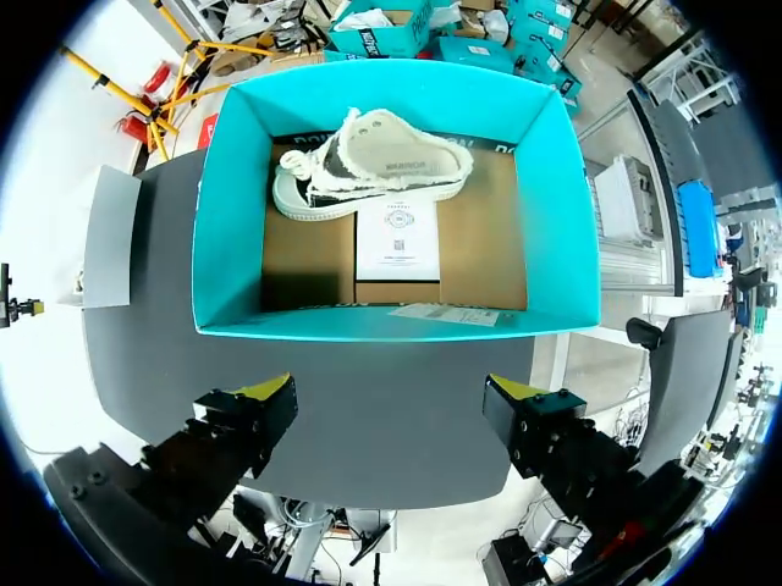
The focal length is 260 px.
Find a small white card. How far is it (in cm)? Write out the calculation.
Location: (396, 238)
Edges: (357, 241), (438, 241)
Size in the image = 438 - 357 = 81 px
True size ≈ 11.2 cm
Depth = focal length * true size / size in the image = 260 * 11.2 / 81 = 36.0 cm
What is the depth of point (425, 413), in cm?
35.2
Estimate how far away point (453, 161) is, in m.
0.315
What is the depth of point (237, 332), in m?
0.195
